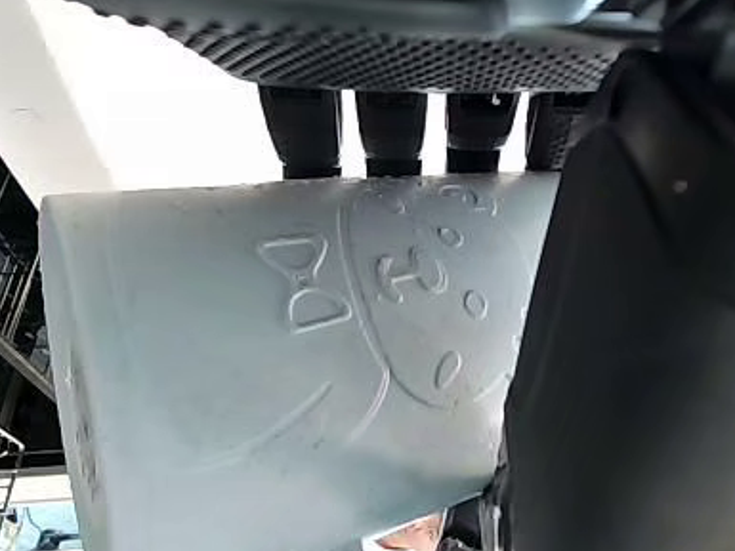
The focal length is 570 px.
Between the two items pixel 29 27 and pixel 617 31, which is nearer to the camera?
pixel 617 31

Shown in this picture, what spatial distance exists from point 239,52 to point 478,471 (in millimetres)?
78

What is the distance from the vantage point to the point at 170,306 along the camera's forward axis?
9.5 cm

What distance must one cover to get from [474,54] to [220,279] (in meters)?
0.055

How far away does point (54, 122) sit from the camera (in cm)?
26.0

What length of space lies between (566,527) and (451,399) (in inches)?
1.55

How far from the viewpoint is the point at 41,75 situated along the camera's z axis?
0.781ft

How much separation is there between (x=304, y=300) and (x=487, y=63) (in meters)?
0.051

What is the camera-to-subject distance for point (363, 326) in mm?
103

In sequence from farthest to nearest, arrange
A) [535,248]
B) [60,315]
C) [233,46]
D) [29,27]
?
[29,27]
[535,248]
[60,315]
[233,46]

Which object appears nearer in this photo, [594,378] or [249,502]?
[594,378]

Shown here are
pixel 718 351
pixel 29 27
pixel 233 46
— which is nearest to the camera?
pixel 718 351

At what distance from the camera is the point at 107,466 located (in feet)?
0.290

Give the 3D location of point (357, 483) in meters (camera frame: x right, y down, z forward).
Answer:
(-0.001, 0.035, 0.098)

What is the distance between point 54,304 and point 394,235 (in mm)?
57

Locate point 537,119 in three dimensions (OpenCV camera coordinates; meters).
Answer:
(0.040, -0.037, 0.129)

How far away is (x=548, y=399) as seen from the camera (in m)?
0.065

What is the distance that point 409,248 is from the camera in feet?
0.363

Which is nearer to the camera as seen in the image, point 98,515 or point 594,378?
point 594,378

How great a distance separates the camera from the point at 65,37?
9.10 inches

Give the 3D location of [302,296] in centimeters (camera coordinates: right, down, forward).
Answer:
(-1.1, 0.3, 10.2)

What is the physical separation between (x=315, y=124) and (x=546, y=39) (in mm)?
71

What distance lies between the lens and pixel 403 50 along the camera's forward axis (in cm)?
7.1
